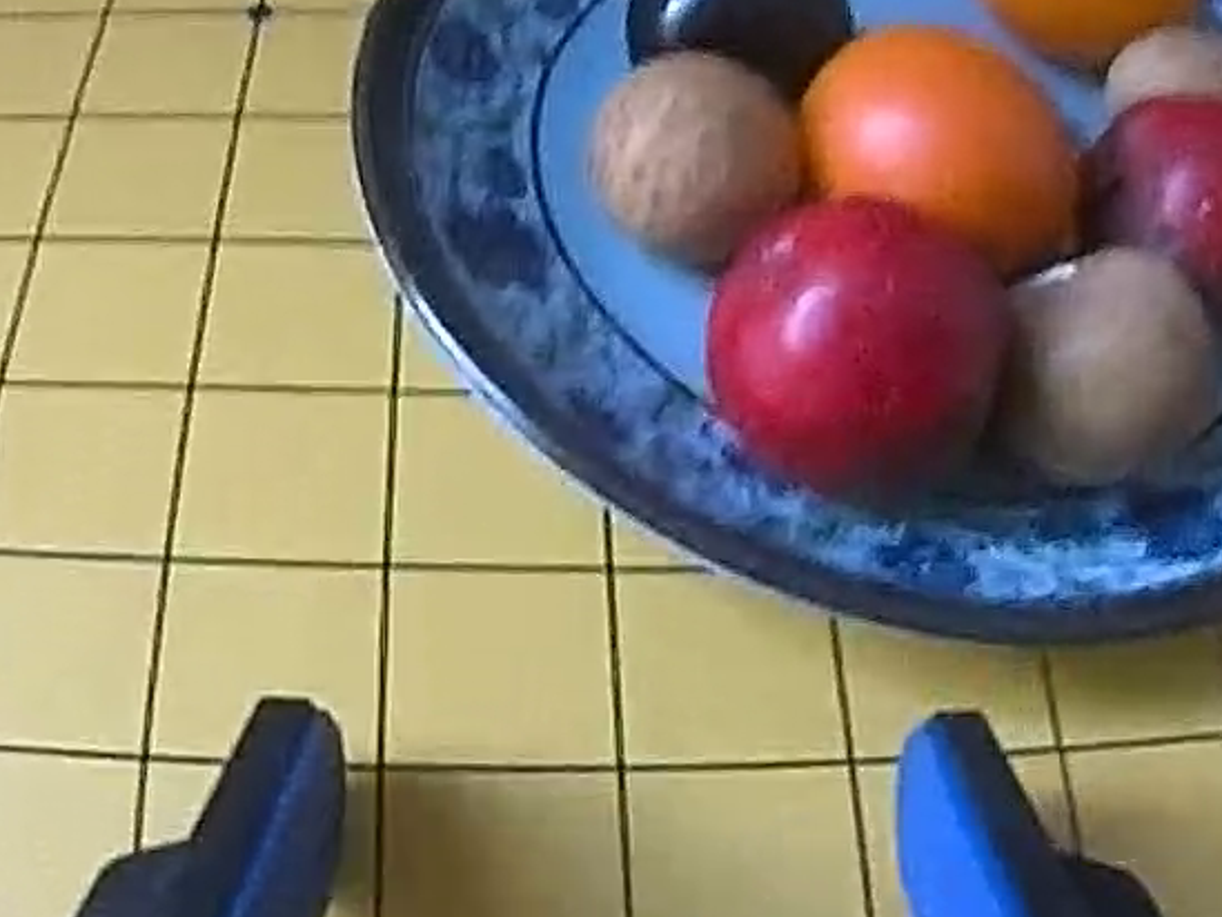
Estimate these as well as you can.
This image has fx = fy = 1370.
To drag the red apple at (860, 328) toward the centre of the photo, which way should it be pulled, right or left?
Left.
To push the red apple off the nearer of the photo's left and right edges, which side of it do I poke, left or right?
Left.
